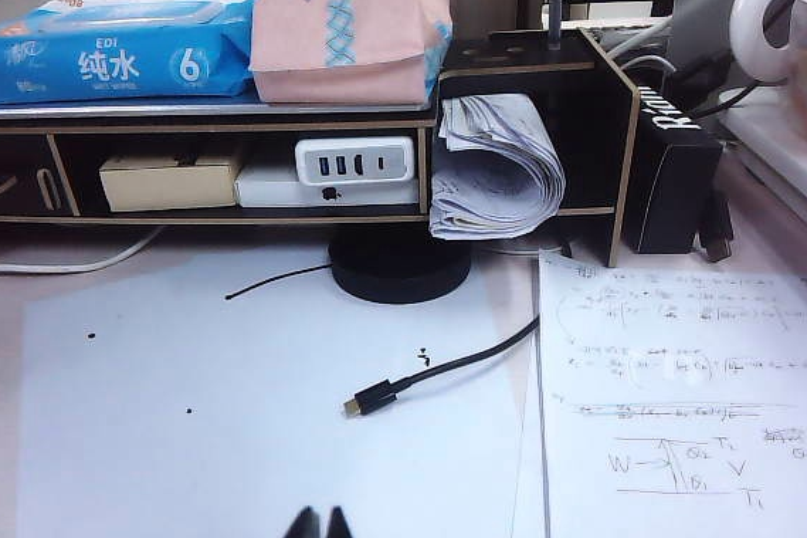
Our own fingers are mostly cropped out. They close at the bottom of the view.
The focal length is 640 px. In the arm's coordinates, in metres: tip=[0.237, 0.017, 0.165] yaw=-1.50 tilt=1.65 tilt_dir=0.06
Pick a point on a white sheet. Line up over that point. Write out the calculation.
White sheet: pixel (210, 410)
Going straight down, the gripper lands: below the image
Gap right in the image ≈ -0.095 m
Gap up in the image ≈ 0.196 m
Image right, in the arm's axes = (cos(yaw), sin(yaw)) = (cos(-1.50), sin(-1.50)) = (0.071, -0.997)
Image up, in the arm's axes = (-sin(yaw), cos(yaw)) = (0.997, 0.071)
Move = gap right · image right + gap up · image up = -0.095 · (0.071, -0.997) + 0.196 · (0.997, 0.071) = (0.189, 0.109) m
New position = tip + move = (0.237, 0.017) + (0.189, 0.109) = (0.426, 0.126) m
Distance to move = √(0.189² + 0.109²) = 0.218 m
Lined up already (within 0.02 m)? 0.218 ≥ 0.02, so no
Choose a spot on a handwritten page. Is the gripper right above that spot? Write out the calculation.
Handwritten page: pixel (691, 410)
Going straight down, the gripper lands: below the image
Gap right in the image ≈ 0.146 m
Gap up in the image ≈ 0.185 m
Image right, in the arm's axes = (cos(yaw), sin(yaw)) = (cos(-1.50), sin(-1.50)) = (0.071, -0.997)
Image up, in the arm's axes = (-sin(yaw), cos(yaw)) = (0.997, 0.071)
Move = gap right · image right + gap up · image up = 0.146 · (0.071, -0.997) + 0.185 · (0.997, 0.071) = (0.195, -0.132) m
New position = tip + move = (0.237, 0.017) + (0.195, -0.132) = (0.432, -0.115) m
Distance to move = √(0.195² + (-0.132)²) = 0.235 m
Lined up (within 0.02 m)? 0.235 ≥ 0.02, so no
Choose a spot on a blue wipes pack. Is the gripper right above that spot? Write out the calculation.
Blue wipes pack: pixel (102, 61)
Going straight down, the gripper lands: below the image
Gap right in the image ≈ -0.175 m
Gap up in the image ≈ 0.347 m
Image right, in the arm's axes = (cos(yaw), sin(yaw)) = (cos(-1.50), sin(-1.50)) = (0.071, -0.997)
Image up, in the arm's axes = (-sin(yaw), cos(yaw)) = (0.997, 0.071)
Move = gap right · image right + gap up · image up = -0.175 · (0.071, -0.997) + 0.347 · (0.997, 0.071) = (0.334, 0.199) m
New position = tip + move = (0.237, 0.017) + (0.334, 0.199) = (0.571, 0.216) m
Distance to move = √(0.334² + 0.199²) = 0.389 m
Lined up (within 0.02 m)? 0.389 ≥ 0.02, so no
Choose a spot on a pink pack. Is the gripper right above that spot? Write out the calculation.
Pink pack: pixel (352, 12)
Going straight down, the gripper lands: below the image
Gap right in the image ≈ -0.016 m
Gap up in the image ≈ 0.342 m
Image right, in the arm's axes = (cos(yaw), sin(yaw)) = (cos(-1.50), sin(-1.50)) = (0.071, -0.997)
Image up, in the arm's axes = (-sin(yaw), cos(yaw)) = (0.997, 0.071)
Move = gap right · image right + gap up · image up = -0.016 · (0.071, -0.997) + 0.342 · (0.997, 0.071) = (0.340, 0.040) m
New position = tip + move = (0.237, 0.017) + (0.340, 0.040) = (0.577, 0.057) m
Distance to move = √(0.340² + 0.040²) = 0.342 m
Lined up (within 0.02 m)? 0.342 ≥ 0.02, so no
